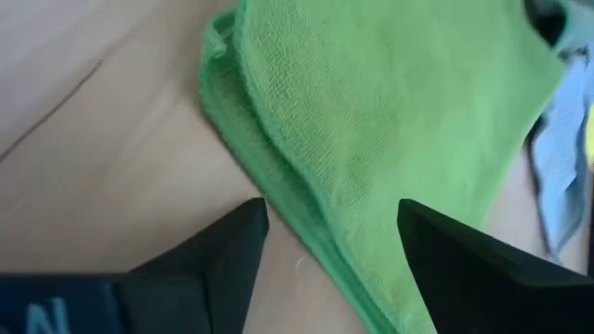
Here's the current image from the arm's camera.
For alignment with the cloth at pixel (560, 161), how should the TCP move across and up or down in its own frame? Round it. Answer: Shift 0.28 meters right and 0.05 meters down.
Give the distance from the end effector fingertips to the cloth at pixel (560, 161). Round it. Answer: It's 0.35 meters.
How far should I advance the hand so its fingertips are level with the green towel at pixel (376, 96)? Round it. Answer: Around 0.04 meters to go.
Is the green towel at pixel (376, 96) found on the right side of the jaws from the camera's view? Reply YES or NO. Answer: YES
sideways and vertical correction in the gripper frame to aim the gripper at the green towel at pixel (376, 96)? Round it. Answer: It's 0.02 meters right and 0.04 meters up.
